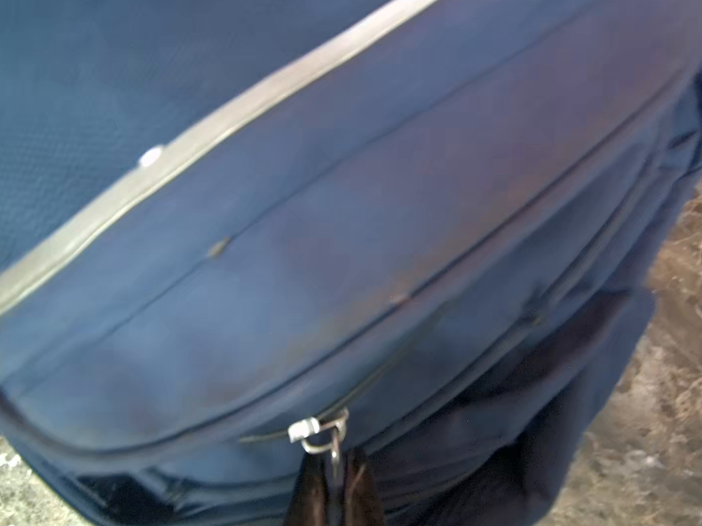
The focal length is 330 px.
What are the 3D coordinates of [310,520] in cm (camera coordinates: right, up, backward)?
(-0.8, -4.7, -6.3)

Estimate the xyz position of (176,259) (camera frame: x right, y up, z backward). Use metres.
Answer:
(-0.035, 0.001, -0.064)

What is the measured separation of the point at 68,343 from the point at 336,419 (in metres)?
0.059

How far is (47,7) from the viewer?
0.074m

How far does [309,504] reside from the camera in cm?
6.7

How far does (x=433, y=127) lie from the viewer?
76 millimetres

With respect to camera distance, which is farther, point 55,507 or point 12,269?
point 55,507

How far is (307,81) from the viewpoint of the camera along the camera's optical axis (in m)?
0.073

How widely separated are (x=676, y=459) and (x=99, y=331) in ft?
0.833

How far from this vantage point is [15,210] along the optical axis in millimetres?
65

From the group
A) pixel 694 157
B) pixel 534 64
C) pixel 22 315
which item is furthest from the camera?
pixel 694 157

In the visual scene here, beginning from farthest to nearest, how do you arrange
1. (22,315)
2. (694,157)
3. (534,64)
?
(694,157), (534,64), (22,315)

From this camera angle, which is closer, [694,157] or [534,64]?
[534,64]

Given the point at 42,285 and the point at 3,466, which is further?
the point at 3,466

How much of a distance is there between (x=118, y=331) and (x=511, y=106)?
0.098 m

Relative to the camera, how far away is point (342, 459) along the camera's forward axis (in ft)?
0.268

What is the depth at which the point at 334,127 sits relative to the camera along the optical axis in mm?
72

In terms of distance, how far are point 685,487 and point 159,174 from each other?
10.32 inches

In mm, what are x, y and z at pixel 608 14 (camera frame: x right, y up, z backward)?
(65, 59, -91)

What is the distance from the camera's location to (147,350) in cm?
6.4

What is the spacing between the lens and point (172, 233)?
0.064 m

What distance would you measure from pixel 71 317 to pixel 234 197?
0.039 meters

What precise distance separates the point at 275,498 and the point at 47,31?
0.125 m
